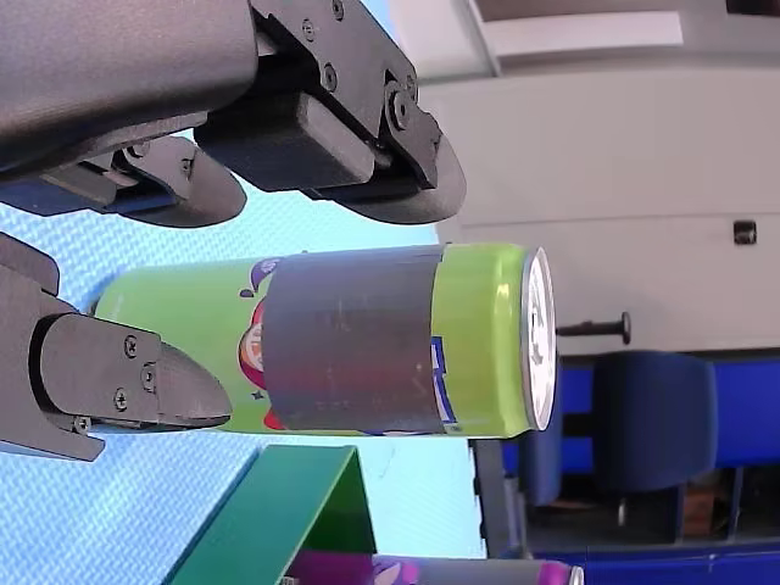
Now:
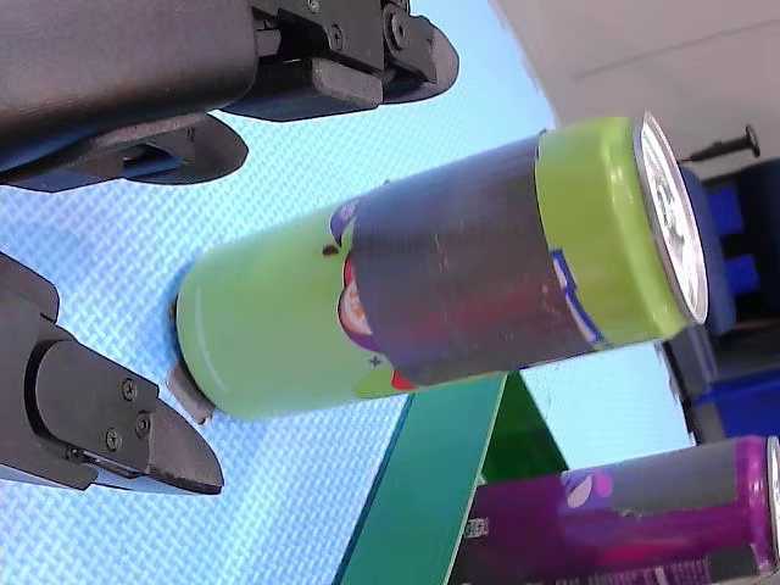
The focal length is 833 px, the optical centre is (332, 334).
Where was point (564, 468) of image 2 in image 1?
[374, 552]
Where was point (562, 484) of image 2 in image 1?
[372, 564]
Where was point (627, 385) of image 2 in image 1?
[440, 514]
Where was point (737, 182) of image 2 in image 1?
[596, 365]
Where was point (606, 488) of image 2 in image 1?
[413, 576]
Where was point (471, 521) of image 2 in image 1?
[285, 577]
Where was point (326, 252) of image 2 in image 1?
[242, 294]
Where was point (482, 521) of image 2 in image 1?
[293, 580]
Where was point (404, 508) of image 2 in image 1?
[231, 544]
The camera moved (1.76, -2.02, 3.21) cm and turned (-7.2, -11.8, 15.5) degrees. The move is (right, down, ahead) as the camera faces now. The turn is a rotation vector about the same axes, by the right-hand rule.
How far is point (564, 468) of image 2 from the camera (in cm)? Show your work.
Match in image 1: (374, 552)
Lens distortion: too large to triangulate
Estimated depth ≈ 34.7 cm
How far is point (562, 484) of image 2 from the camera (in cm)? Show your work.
Match in image 1: (372, 564)
Lens distortion: too large to triangulate
Estimated depth ≈ 29.9 cm
